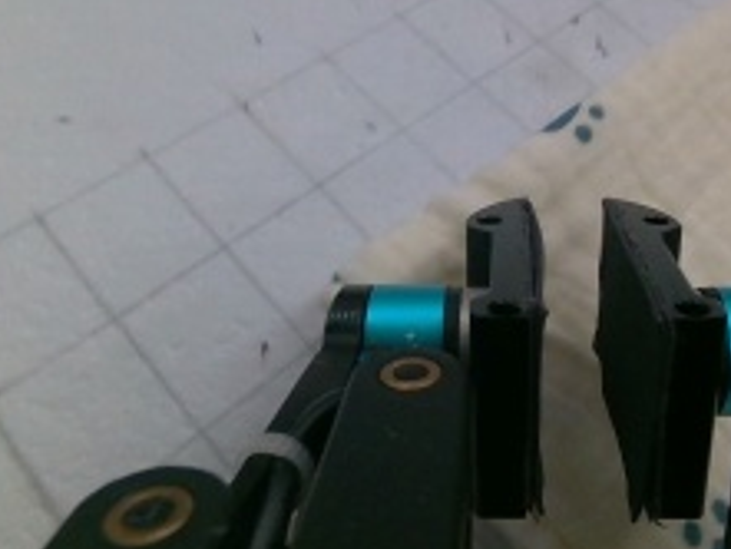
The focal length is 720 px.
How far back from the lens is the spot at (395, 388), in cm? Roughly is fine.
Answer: Roughly 7 cm.
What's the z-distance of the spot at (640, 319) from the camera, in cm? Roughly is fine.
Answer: Roughly 8 cm.
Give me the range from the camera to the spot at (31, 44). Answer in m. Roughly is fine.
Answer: Roughly 0.15 m.
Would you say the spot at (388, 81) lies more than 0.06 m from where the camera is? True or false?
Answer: True.
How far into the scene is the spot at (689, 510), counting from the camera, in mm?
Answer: Roughly 73 mm.
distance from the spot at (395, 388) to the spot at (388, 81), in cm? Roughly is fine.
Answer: Roughly 9 cm.
